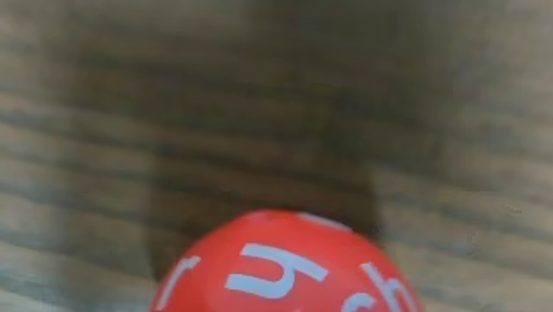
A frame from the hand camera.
Determine whether pixel [119, 42] is located at a distance greater than 0.11m from the camera.
yep
Determine whether pixel [217, 131] is located at a distance greater than 0.11m from the camera.
yep
Determine whether pixel [128, 71] is located at a distance greater than 0.3m from the camera.
nope
